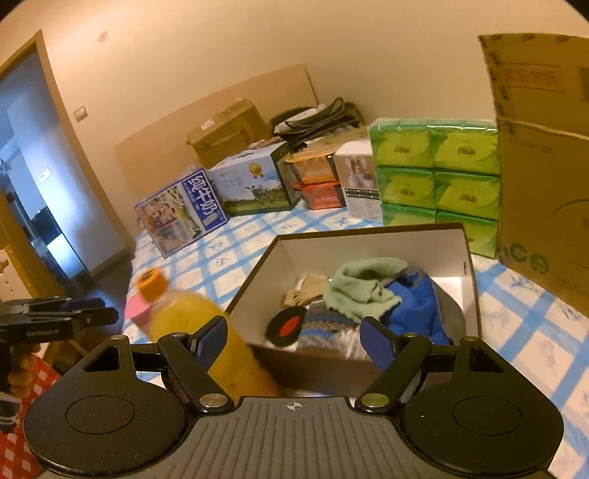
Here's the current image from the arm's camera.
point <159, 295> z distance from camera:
23 centimeters
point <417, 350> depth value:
8 centimeters
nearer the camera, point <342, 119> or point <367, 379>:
Point <367, 379>
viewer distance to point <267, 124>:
162 centimeters
